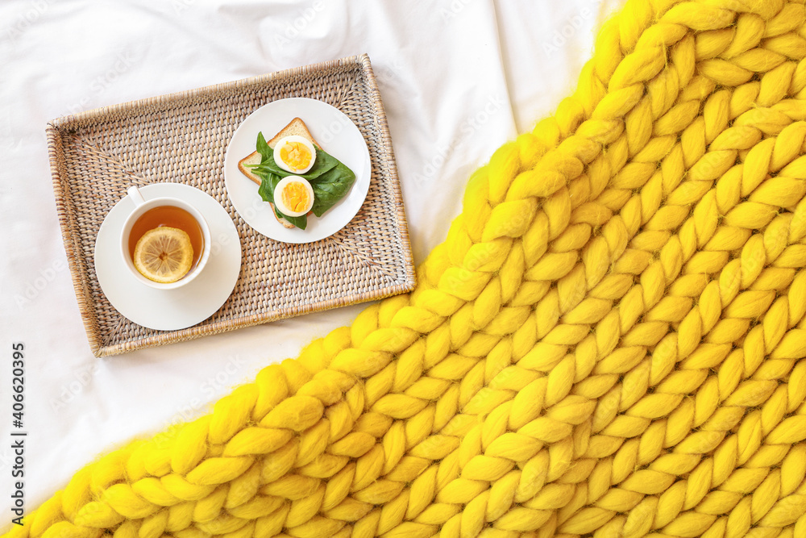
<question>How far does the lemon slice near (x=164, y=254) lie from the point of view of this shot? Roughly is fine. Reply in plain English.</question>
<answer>The camera is 784 millimetres from the lemon slice near (x=164, y=254).</answer>
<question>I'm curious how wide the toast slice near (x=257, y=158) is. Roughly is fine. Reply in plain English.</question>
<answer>It's about 80 millimetres across.</answer>
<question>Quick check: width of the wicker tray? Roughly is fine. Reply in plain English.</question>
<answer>Roughly 368 millimetres.</answer>
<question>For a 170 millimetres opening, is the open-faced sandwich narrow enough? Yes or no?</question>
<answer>yes</answer>
